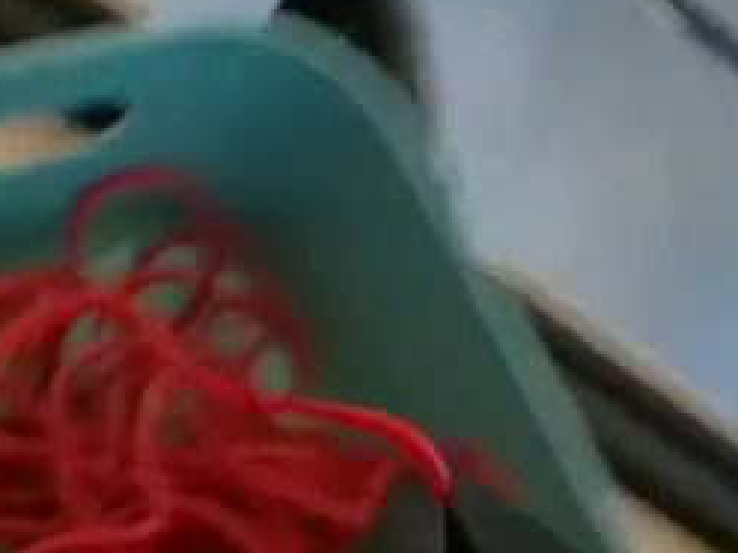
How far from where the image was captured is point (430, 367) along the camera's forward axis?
0.179 m

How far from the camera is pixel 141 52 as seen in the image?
0.157 m

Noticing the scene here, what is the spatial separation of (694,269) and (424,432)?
53.16 inches

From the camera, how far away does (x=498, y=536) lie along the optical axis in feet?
0.283

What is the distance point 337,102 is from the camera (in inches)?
6.73

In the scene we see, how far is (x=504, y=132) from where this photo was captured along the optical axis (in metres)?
1.389

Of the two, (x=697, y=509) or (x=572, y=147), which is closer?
(x=697, y=509)

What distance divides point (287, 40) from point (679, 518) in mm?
145

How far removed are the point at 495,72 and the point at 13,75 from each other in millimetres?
1320

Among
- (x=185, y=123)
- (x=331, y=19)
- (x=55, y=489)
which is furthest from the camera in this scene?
(x=331, y=19)

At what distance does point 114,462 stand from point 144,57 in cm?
6.6

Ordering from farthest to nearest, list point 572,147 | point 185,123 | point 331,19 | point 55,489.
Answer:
point 572,147, point 331,19, point 185,123, point 55,489

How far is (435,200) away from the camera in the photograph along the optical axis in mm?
170

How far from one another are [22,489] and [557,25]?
1460 mm

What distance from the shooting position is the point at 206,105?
0.573ft

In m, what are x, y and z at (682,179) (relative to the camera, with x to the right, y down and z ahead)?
(0.473, -0.143, 1.502)

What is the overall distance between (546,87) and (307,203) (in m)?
1.313

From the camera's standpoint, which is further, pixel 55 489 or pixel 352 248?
pixel 352 248

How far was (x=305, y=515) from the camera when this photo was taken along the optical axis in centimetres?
15.9

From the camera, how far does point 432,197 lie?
0.170 m

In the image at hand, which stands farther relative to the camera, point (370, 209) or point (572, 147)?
point (572, 147)

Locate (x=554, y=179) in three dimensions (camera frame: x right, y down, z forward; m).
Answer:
(0.261, -0.134, 1.403)

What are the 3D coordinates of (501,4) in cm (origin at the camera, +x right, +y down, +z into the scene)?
(19.1, -39.2, 146.2)
